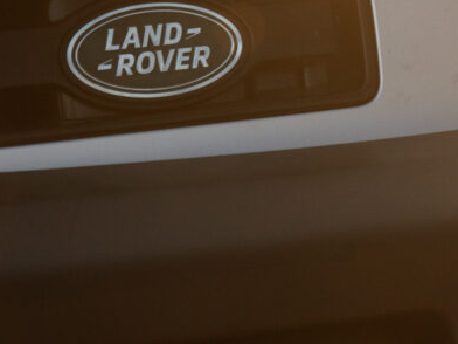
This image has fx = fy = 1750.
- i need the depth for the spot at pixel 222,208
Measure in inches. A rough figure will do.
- That's 40 in.
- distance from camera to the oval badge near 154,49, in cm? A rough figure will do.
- Its depth is about 110 cm.
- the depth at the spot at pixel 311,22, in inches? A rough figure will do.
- Around 44 in.
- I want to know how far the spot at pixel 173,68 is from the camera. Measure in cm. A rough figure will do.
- I'd say 110 cm.
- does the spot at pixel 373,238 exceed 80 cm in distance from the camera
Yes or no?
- yes
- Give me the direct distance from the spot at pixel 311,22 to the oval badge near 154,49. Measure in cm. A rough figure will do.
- I'd say 10 cm.
